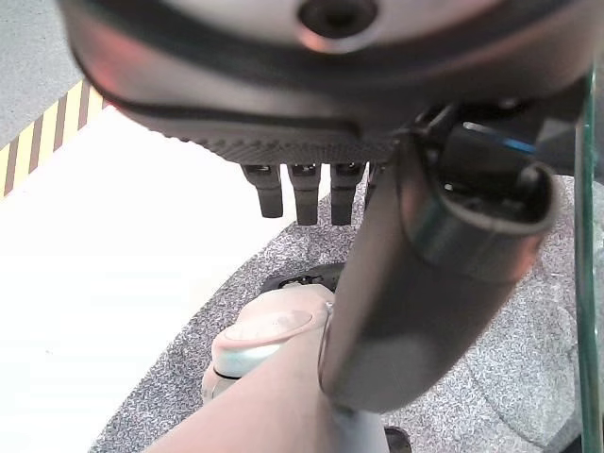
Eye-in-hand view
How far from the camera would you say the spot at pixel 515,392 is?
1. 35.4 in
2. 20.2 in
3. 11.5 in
2
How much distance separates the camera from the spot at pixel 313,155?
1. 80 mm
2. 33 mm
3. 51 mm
1
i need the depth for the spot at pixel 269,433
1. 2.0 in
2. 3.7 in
2
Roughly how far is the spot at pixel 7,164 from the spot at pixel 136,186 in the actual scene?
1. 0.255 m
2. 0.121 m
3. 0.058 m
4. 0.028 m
1
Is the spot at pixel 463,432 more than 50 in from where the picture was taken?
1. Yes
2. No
2
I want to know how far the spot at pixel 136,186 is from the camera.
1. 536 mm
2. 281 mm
1
